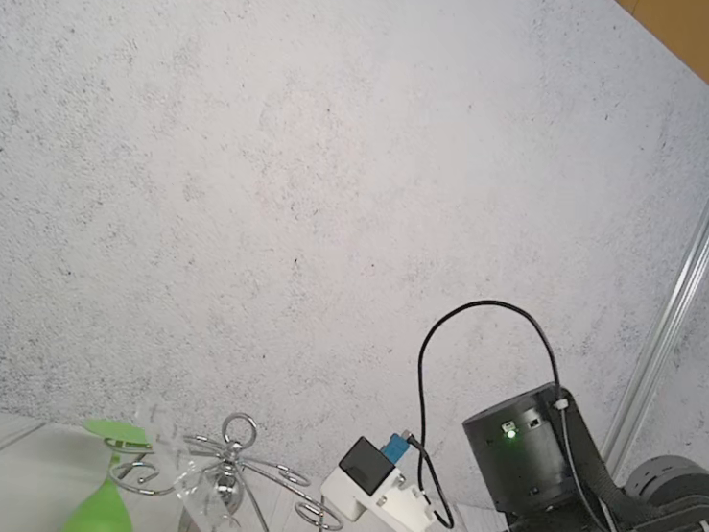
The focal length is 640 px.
> Camera-to-surface at <328, 89> range? Answer in centimetres.
About 75.7 centimetres.
> Give an estimate of the distance between the surface at <438, 295> and the surface at <525, 264>. Answer in centimetres.
About 14.4 centimetres.
> Find the depth of the surface at <438, 295>. Answer in centimetres.
About 87.7 centimetres.
> Estimate the camera's range to the surface at <525, 264>. Answer in centimetres.
About 93.4 centimetres.
> Find the depth of the surface at <158, 200>. Answer in centimetres.
About 69.4 centimetres.
> Estimate the distance from the camera to the surface at <145, 326>. Answer in centimetres.
About 70.7 centimetres.
> Range to the surface at <279, 131>? Answer in centimetres.
About 74.0 centimetres.
> Report the point-to-point distance between the surface at <279, 131> and the surface at <87, 477>. Answer in centimetres.
About 41.8 centimetres.
